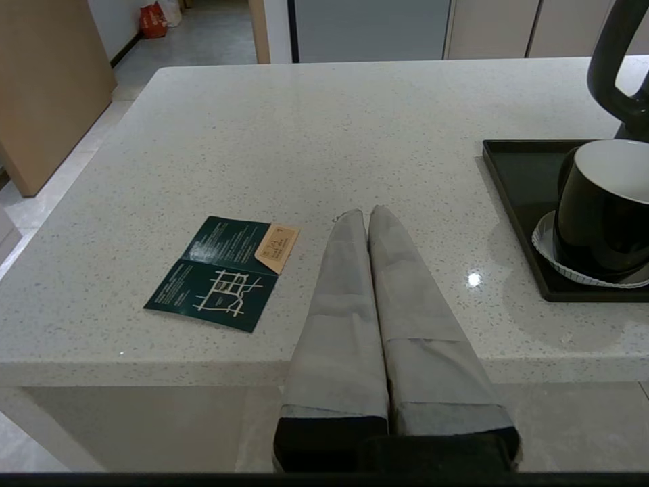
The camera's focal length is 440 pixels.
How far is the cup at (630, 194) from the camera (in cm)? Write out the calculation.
Actual size ≈ 11.4 cm
Edge pixels: (607, 279), (645, 143)
Size in the image = √((645 − 607)² + (279 − 143)²) = 141 px
Depth = focal length × actual size ÷ size in the image = 440 × 11.4 ÷ 141 = 35.6 cm
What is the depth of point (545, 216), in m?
0.41
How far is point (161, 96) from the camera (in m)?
0.66
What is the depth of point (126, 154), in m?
0.54
